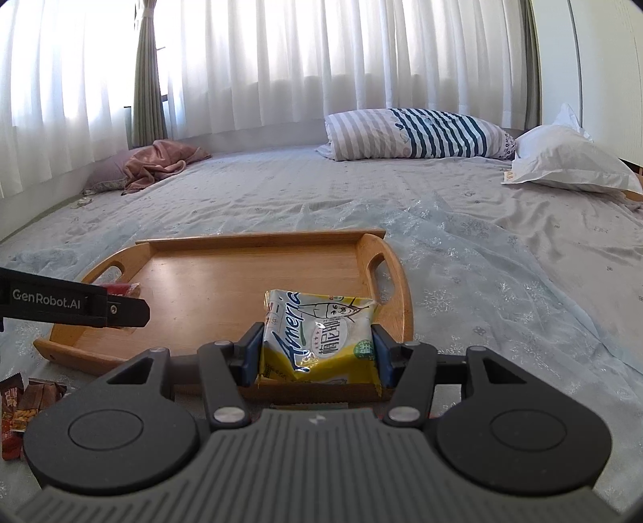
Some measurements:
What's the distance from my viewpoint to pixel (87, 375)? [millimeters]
194 mm.
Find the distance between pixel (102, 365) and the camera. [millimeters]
186 mm.
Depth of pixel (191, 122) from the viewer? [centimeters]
154.5 cm.
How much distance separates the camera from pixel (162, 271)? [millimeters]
355 mm.
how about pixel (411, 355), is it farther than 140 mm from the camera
No.
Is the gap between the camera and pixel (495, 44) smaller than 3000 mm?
Yes.
